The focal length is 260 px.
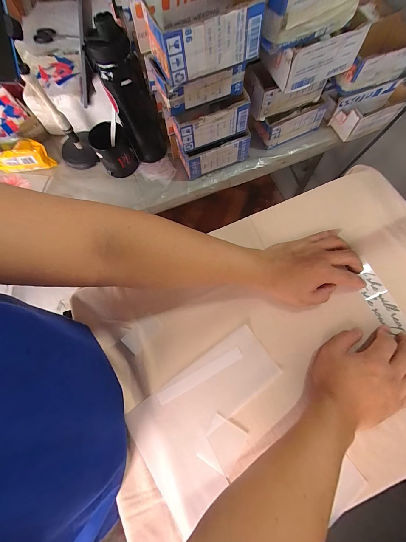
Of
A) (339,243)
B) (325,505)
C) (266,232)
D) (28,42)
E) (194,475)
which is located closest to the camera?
(325,505)

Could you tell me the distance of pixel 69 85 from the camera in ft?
1.901

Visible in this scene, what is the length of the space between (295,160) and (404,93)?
0.305m

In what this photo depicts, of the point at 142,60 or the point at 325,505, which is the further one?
the point at 142,60

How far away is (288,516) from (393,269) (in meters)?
0.352

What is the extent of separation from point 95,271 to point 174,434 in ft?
0.815

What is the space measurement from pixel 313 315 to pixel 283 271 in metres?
0.086

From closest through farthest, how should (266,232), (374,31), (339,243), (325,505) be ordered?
(325,505), (339,243), (266,232), (374,31)

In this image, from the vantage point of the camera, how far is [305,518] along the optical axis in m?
0.214

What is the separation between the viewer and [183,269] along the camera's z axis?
29.6 centimetres

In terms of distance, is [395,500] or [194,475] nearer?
[194,475]

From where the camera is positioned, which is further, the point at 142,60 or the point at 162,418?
the point at 142,60

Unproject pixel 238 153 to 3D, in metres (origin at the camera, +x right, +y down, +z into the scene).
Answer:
(0.084, -0.279, 0.587)

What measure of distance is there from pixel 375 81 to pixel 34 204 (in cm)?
72.4

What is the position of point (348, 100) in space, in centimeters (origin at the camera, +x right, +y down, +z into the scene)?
(33.8, -39.8, 56.6)

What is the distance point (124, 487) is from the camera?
13.75 inches

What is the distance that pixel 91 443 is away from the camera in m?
0.281

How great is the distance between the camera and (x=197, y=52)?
344mm

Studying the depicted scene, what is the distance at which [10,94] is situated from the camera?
2.114ft

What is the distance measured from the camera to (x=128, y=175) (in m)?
0.630

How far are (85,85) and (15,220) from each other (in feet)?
1.809

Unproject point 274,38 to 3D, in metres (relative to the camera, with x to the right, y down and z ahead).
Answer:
(0.113, -0.368, 0.382)

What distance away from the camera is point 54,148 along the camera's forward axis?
2.273 feet
